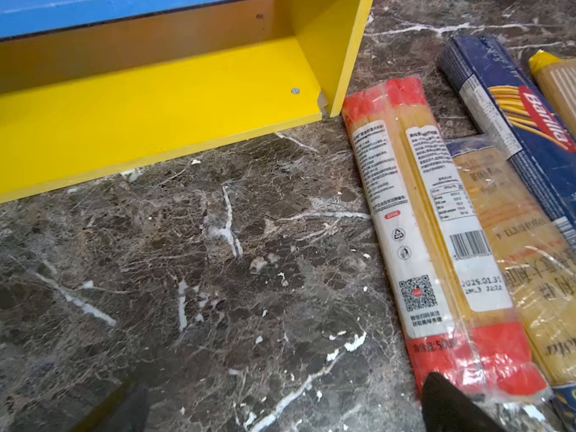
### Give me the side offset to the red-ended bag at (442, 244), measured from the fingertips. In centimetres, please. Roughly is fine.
right by 13 centimetres

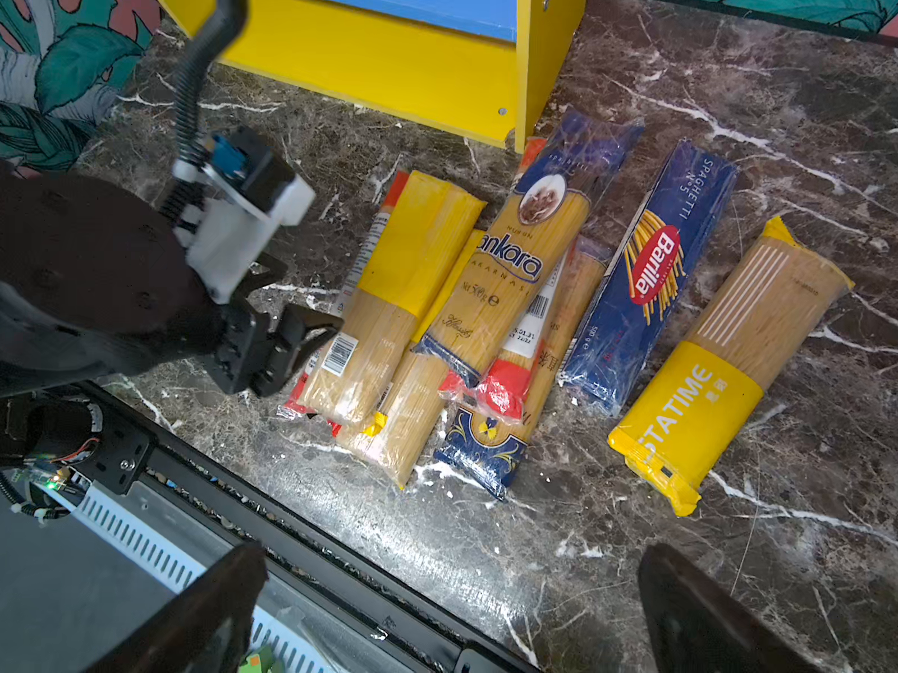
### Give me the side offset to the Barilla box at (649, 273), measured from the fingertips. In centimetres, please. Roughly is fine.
right by 20 centimetres

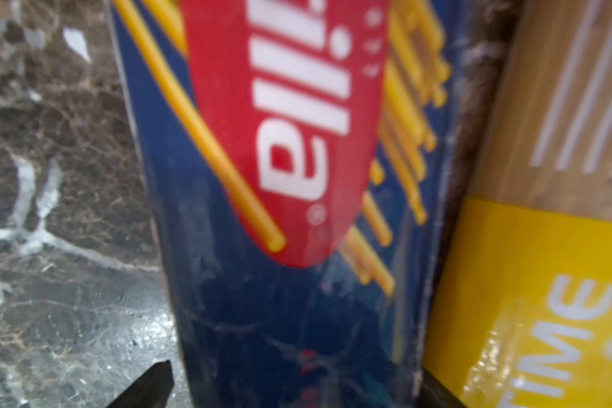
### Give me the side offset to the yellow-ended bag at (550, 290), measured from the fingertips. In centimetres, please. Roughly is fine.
right by 8 centimetres

